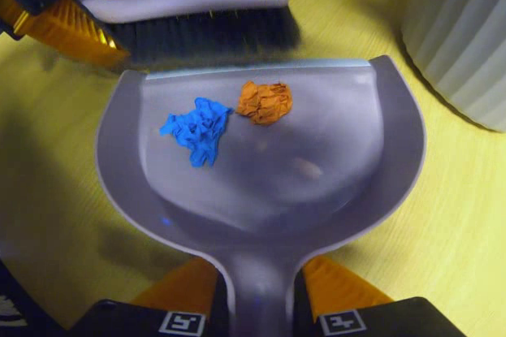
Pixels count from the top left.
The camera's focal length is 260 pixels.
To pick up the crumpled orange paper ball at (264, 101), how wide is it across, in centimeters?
3.7 cm.
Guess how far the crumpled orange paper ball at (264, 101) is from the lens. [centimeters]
17.0 cm.
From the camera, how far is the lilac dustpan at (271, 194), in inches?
6.0 in.
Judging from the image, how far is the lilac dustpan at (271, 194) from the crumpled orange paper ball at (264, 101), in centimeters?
6.8 cm.
